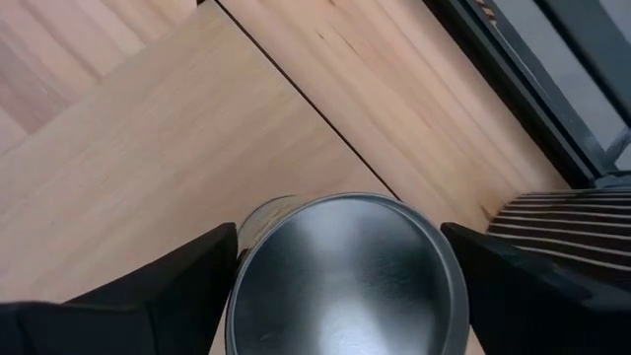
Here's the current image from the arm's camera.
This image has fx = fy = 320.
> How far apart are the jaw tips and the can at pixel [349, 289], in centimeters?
2.3 centimeters
